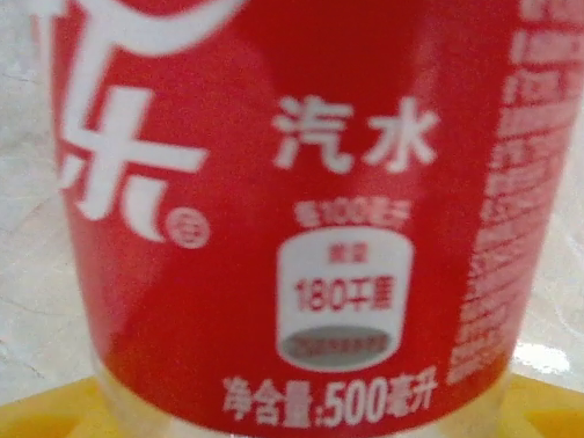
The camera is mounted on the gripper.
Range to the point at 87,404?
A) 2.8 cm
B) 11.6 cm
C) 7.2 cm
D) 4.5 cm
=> C
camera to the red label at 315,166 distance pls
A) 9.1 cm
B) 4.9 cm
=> B
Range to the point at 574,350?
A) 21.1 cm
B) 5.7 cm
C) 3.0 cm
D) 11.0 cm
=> D
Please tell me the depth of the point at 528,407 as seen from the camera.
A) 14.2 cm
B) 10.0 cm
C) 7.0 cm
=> C
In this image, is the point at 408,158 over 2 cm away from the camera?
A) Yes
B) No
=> A
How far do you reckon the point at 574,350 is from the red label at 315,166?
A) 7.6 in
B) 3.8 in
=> B
